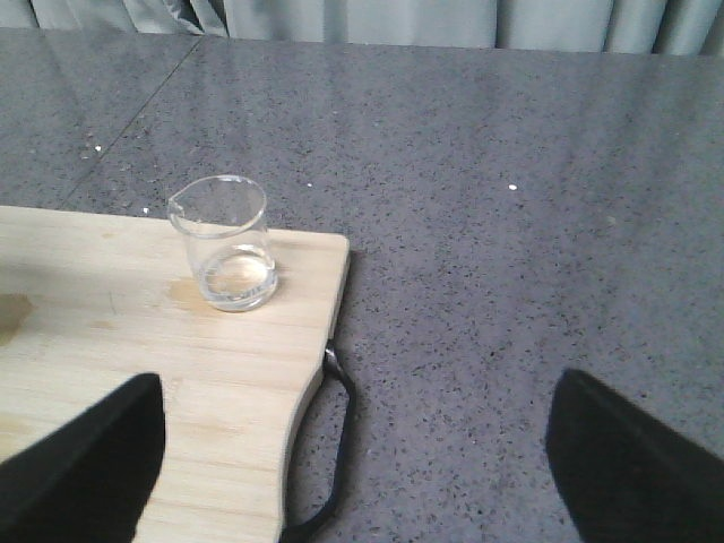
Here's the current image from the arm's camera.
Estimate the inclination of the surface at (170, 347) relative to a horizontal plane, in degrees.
0 degrees
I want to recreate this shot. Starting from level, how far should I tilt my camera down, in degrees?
45 degrees
